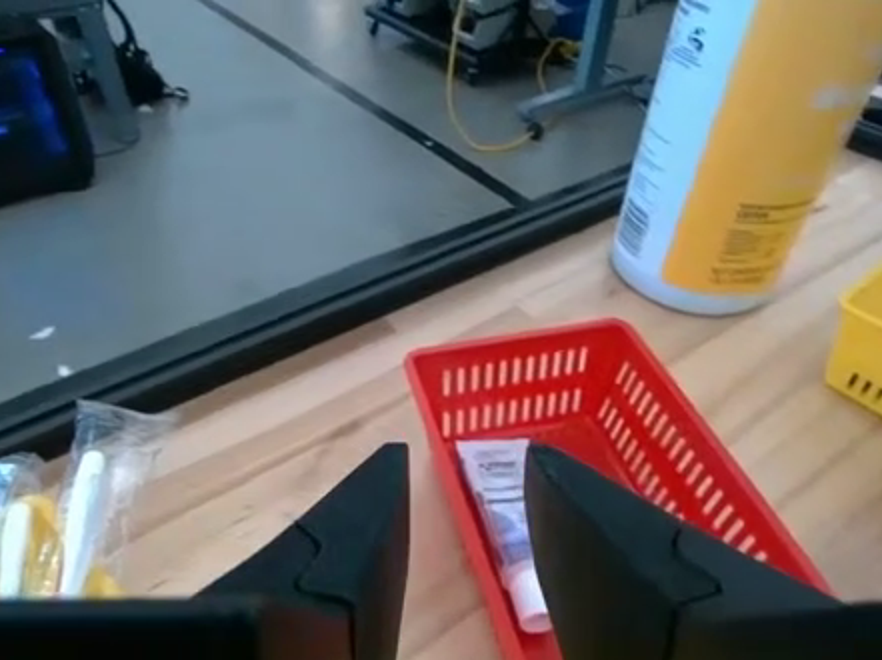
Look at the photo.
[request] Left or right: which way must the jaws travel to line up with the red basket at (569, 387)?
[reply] right
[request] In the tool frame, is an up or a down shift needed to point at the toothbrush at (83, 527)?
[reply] down
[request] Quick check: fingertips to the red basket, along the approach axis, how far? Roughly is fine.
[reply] 205 millimetres
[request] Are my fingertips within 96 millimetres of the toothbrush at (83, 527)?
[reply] nope
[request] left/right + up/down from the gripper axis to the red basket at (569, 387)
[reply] right: 68 millimetres / down: 65 millimetres
